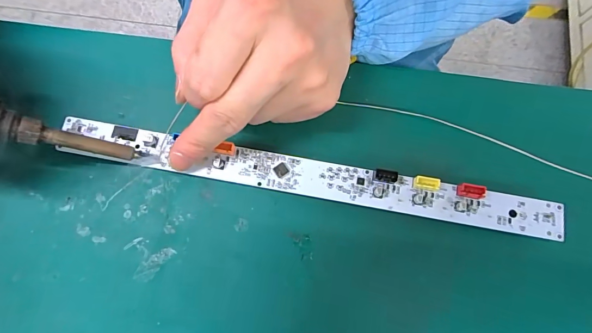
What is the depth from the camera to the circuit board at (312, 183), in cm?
19.4
